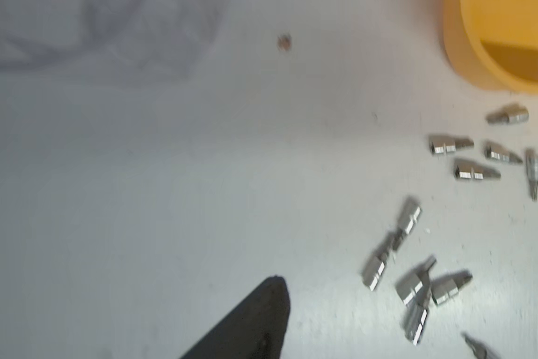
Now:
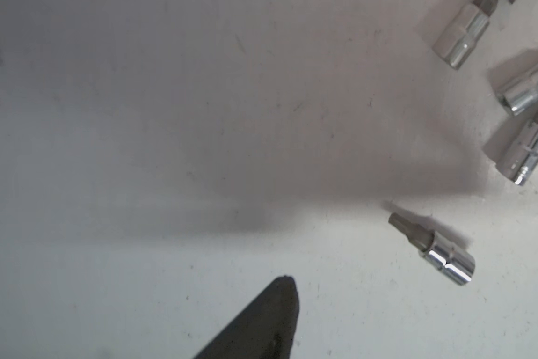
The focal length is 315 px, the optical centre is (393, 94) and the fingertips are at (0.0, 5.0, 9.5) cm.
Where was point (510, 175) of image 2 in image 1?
[410, 338]
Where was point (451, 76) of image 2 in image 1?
[372, 294]
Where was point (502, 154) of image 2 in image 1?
[406, 326]
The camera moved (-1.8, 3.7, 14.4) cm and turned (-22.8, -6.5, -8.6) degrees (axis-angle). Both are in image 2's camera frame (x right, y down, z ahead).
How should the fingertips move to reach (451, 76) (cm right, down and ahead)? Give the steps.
Same point in image 1: (372, 294)
Lens distortion: small, but non-square pixels can throw off triangulation
Depth ≈ 10.7 cm
Right of the camera = (x − centre x) × depth ÷ focal length = (451 − 393) × 10.7 ÷ 315 = 2.0 cm
Down from the camera = (y − centre y) × depth ÷ focal length = (76 − 94) × 10.7 ÷ 315 = -0.6 cm
Offset = (right, down, depth) − fingertips = (2.0, -0.6, 10.7) − (0.0, 5.0, 9.5) = (2.0, -5.6, 1.2) cm
Between the fingers? no
